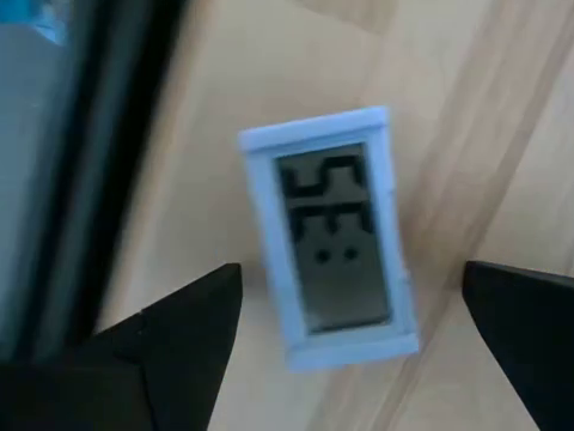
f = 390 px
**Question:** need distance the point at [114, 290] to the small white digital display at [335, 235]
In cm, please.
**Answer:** 7.2

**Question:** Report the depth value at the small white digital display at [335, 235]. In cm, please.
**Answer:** 9.4

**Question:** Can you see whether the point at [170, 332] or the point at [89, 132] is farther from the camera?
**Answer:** point at [89, 132]

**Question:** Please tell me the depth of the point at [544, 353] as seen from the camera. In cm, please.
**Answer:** 7.1

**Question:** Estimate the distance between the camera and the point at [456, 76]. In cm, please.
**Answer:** 9.7

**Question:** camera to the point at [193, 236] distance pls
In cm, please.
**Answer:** 11.5

